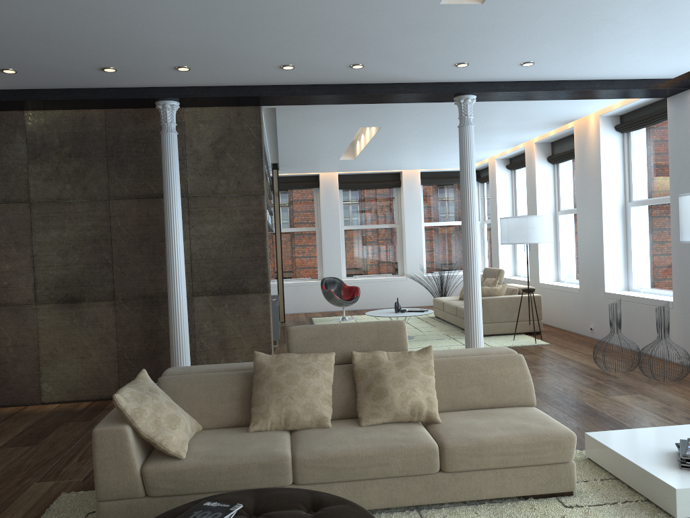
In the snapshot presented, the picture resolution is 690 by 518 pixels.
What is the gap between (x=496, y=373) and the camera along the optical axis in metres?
3.83

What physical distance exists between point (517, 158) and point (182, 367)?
9037 mm

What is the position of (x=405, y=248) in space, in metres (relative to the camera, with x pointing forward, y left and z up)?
(13.16, -1.34, 0.23)

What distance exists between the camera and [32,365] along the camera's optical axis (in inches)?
233

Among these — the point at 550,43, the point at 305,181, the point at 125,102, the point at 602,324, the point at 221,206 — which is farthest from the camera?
the point at 305,181

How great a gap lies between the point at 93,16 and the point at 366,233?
982 centimetres

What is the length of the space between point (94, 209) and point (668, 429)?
17.3ft

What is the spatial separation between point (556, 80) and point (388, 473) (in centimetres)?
445

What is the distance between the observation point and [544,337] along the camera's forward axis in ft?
28.1

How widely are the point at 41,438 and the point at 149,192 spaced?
2.46 meters

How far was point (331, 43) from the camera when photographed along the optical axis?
15.0ft

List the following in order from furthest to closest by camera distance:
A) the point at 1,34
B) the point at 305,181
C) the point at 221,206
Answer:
the point at 305,181 → the point at 221,206 → the point at 1,34

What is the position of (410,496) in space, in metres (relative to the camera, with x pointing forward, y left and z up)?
(3.19, -0.35, -1.27)

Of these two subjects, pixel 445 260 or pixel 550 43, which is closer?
pixel 550 43

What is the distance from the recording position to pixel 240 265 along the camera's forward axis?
610cm

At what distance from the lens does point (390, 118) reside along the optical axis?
7.43 meters

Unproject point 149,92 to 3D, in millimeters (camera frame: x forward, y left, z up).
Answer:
(5554, 1813, 1544)

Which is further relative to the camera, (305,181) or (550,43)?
(305,181)

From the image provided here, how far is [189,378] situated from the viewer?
12.2 feet

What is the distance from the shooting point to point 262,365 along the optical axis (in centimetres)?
366

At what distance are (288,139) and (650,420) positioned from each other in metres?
5.91

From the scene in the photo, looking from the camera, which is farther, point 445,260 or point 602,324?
point 445,260

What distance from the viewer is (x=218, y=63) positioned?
492 centimetres
